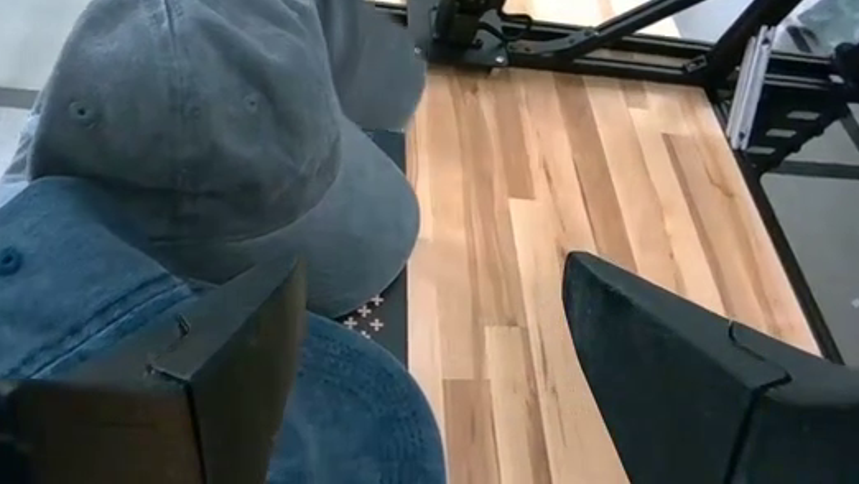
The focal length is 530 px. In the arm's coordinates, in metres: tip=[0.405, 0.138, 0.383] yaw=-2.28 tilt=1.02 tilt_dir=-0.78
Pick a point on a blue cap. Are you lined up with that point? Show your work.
Blue cap: pixel (12, 305)
Where the gripper would land if it went straight down: (371, 469)
Offset right in the image ≈ -0.124 m
Offset up in the image ≈ 0.023 m
Image right, in the arm's axes = (cos(yaw), sin(yaw)) = (cos(-2.28), sin(-2.28)) = (-0.651, -0.759)
Image up, in the arm's axes = (-sin(yaw), cos(yaw)) = (0.759, -0.651)
Move = offset right × image right + offset up × image up = -0.124 × (-0.651, -0.759) + 0.023 × (0.759, -0.651) = (0.098, 0.079) m
Goal = tip + move = (0.405, 0.138) + (0.098, 0.079) = (0.503, 0.217) m
Distance to move = √(0.098² + 0.079²) = 0.126 m
Lined up (within 0.02 m)? 0.126 ≥ 0.02, so no
